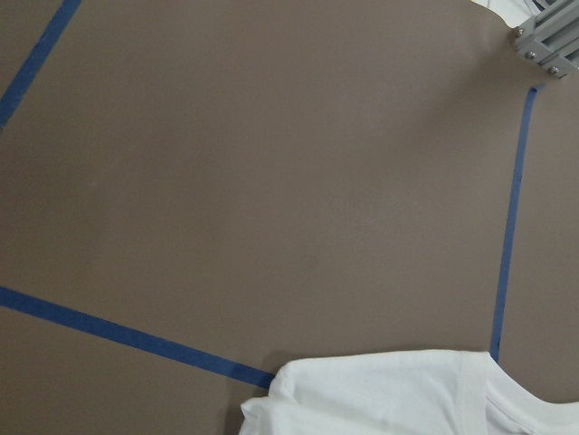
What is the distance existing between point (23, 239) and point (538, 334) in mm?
400

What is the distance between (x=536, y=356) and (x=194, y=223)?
12.10 inches

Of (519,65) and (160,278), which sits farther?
(519,65)

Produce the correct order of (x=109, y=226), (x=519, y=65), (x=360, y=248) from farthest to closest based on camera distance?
1. (x=519, y=65)
2. (x=360, y=248)
3. (x=109, y=226)

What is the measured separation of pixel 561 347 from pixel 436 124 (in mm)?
225

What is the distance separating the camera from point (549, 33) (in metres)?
0.399

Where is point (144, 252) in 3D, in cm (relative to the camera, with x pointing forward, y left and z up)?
(26.9, 9.3, -2.1)

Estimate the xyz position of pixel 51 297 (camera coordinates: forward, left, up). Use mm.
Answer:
(246, 140, -45)

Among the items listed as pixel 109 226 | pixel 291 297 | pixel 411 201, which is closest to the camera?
pixel 109 226

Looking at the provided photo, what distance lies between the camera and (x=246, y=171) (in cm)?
30.4

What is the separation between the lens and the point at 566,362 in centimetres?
36.8

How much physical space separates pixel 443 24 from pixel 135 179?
32.5 cm

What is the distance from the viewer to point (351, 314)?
30.8cm

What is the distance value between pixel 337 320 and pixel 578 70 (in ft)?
1.308

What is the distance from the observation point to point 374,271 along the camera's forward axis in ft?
1.056

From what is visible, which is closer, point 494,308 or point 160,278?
point 160,278

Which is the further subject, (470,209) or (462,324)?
(470,209)

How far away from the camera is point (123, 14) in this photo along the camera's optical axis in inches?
11.71

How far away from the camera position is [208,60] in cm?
31.2

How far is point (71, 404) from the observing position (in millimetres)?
238

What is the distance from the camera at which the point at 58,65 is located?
10.81 inches

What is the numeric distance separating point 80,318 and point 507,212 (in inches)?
13.92

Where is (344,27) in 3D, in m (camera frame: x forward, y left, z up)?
(0.363, -0.047, 0.166)
